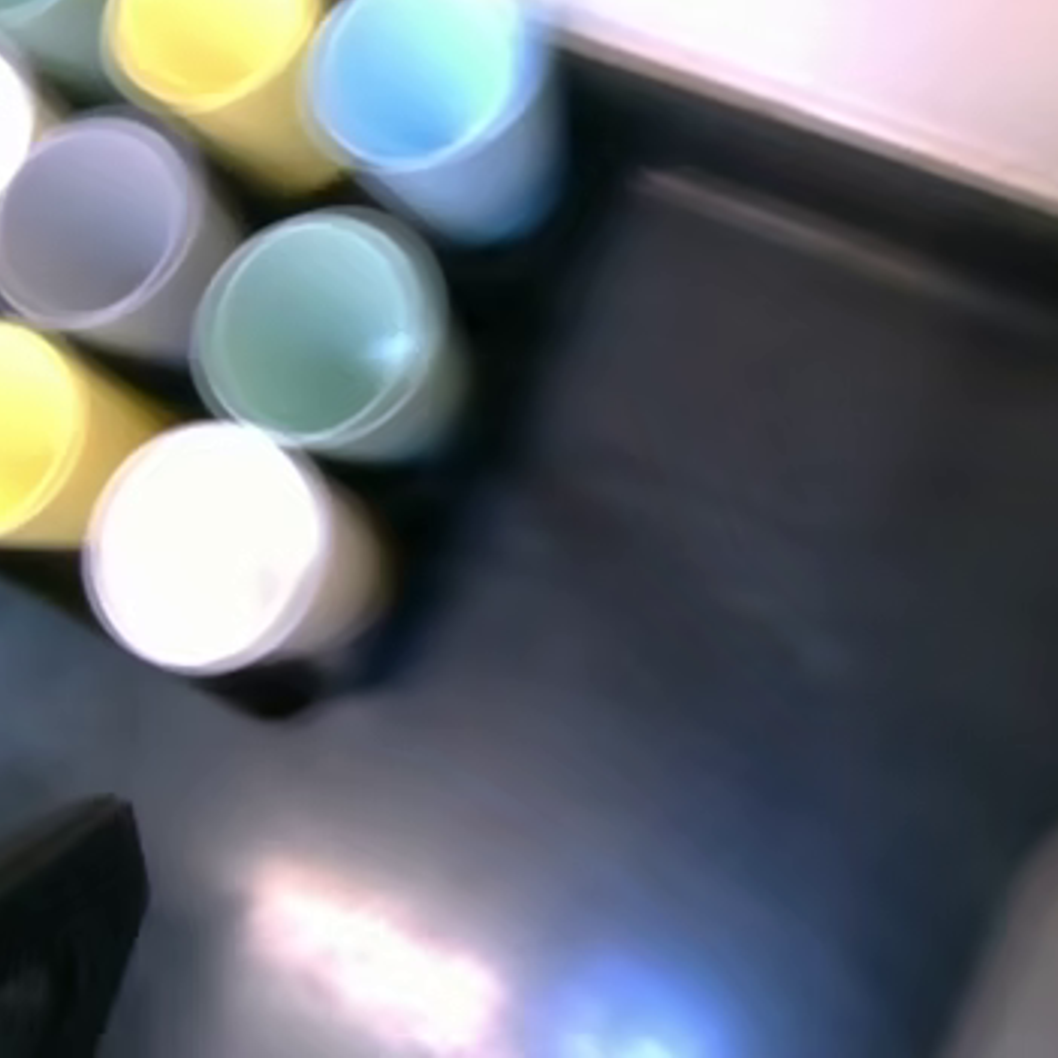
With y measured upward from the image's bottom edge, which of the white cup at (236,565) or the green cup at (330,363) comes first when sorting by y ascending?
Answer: the white cup
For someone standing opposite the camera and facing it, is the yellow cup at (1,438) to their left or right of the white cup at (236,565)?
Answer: right
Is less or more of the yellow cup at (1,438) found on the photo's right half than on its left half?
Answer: less
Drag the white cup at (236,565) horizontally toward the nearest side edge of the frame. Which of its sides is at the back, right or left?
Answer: right
